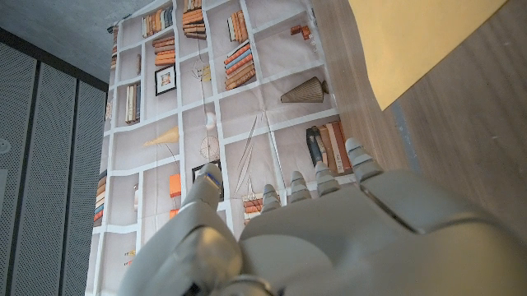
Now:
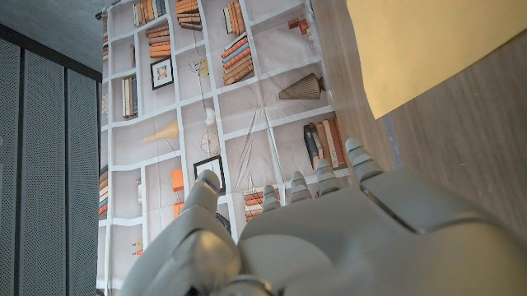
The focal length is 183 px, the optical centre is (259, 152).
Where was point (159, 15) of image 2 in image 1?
[166, 26]
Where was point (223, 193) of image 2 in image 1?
[221, 199]
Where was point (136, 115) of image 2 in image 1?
[138, 120]
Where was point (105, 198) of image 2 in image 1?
[102, 204]
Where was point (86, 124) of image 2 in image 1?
[92, 133]
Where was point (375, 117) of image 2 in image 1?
[382, 108]
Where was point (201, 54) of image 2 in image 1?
[204, 61]
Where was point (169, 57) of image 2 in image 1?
[173, 64]
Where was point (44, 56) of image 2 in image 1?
[59, 68]
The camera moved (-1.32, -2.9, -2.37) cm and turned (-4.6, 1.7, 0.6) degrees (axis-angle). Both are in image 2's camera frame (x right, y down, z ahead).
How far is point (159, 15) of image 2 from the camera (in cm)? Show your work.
In image 1: (166, 26)
Lens distortion: small, but non-square pixels can throw off triangulation
Depth ≈ 71.8 cm
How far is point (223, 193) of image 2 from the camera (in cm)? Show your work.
In image 1: (221, 199)
Lens distortion: small
Without the rotation = (221, 199) rotated by (4.6, -1.7, -0.6) degrees = (216, 184)
Parallax in y = 184 - 193 = -9 px, too small to triangulate
Depth ≈ 52.8 cm
